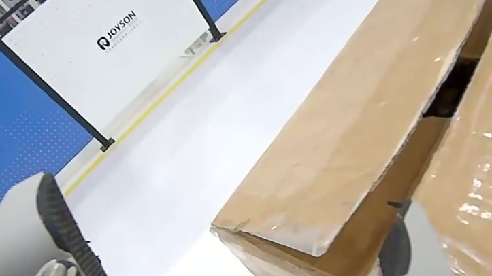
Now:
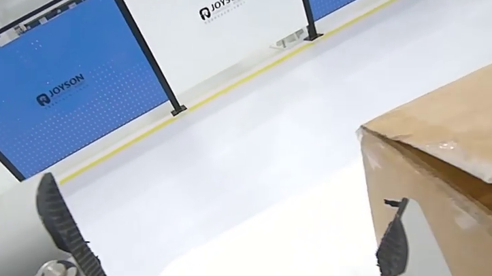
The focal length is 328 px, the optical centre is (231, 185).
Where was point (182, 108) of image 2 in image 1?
[110, 141]
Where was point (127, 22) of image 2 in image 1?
[26, 73]
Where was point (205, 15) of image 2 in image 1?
[104, 45]
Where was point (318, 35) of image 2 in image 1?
[222, 34]
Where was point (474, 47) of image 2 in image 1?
[362, 13]
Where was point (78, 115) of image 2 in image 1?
[4, 180]
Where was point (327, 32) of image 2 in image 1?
[230, 29]
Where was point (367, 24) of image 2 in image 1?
[264, 13]
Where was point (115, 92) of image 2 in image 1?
[36, 146]
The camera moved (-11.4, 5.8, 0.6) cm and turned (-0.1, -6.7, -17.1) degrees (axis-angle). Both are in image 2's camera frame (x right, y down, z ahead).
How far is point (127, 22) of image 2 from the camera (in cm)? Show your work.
In image 1: (26, 73)
Lens distortion: too large to triangulate
Depth by eye ≈ 241.6 cm
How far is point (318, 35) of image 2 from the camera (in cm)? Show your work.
In image 1: (222, 34)
Lens distortion: small
Without the rotation = (222, 34) rotated by (0.1, 6.7, 17.1) degrees = (305, 41)
Disparity in x = 305 - 318 = -13 px
Pixels from centre = 305 - 231 = 74 px
Depth = (focal length * move right - pixels from centre * move ahead) / disparity = (328 * (-11.4) - 74 * 0.6) / (-13) = (-3739.2 - 44.4) / (-13) = -3783.6 / (-13) = 291.0 cm
